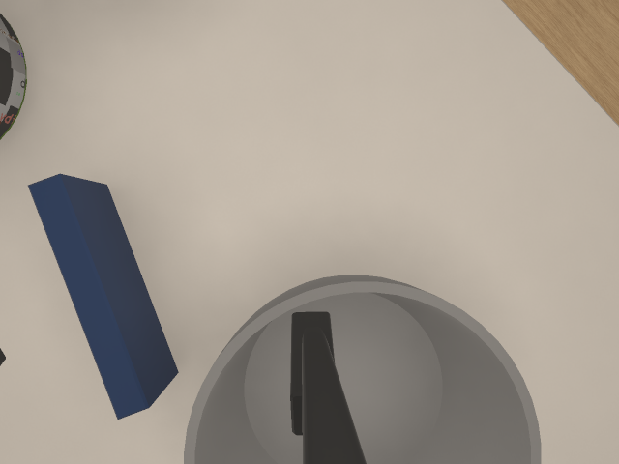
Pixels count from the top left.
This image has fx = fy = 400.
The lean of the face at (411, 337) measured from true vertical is 90 degrees.
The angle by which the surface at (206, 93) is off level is 0 degrees.
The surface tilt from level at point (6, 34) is 90 degrees.
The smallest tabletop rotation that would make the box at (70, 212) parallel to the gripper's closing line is 71 degrees.
